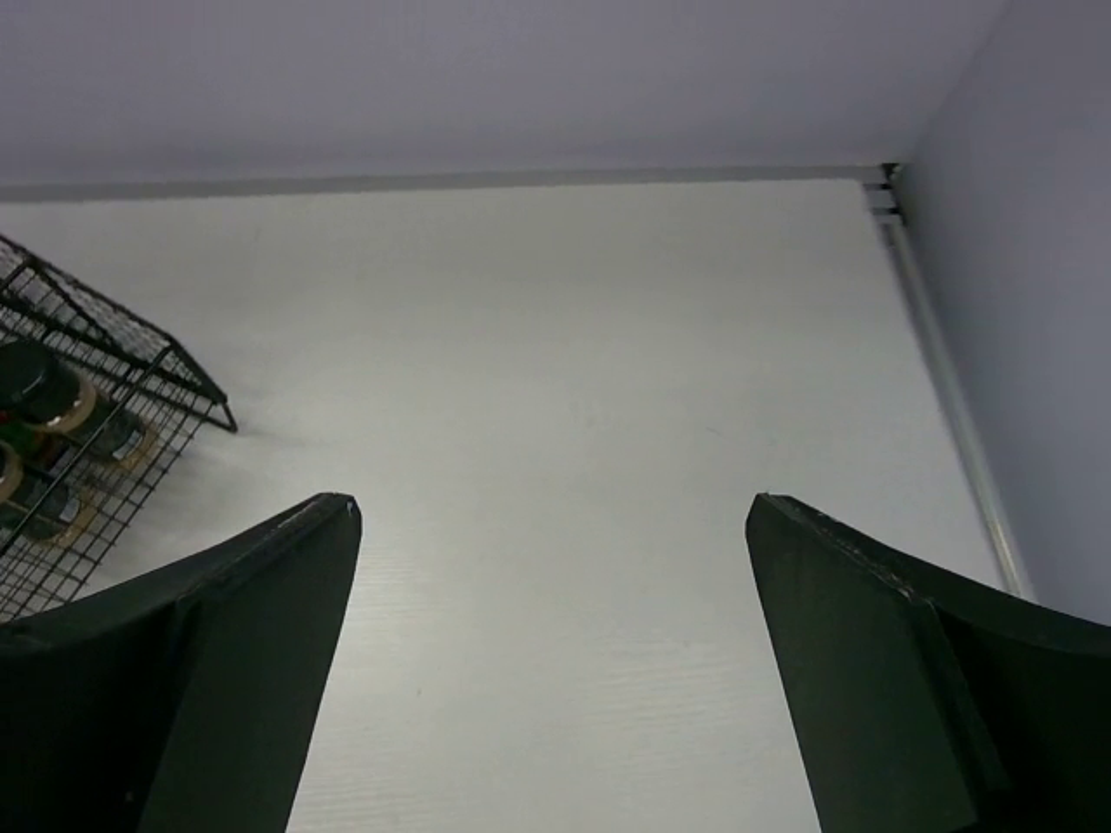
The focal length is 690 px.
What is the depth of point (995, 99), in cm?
51.0
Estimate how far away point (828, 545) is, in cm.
10.7
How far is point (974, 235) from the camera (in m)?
0.54
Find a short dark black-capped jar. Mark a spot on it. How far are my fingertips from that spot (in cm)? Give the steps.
Where the fingertips would meet: at (549, 509), depth: about 14.9 cm
Short dark black-capped jar: at (52, 398), depth: about 35.4 cm
Forward = object depth - fingertip depth = 35.4 - 14.9 = 20.5 cm
Right of the fingertips: about -26.0 cm
Down from the fingertips: about -2.9 cm
Total distance = sqrt(forward^2 + right^2 + down^2) = sqrt(20.5^2 + (-26.0)^2 + (-2.9)^2) = 33.2 cm
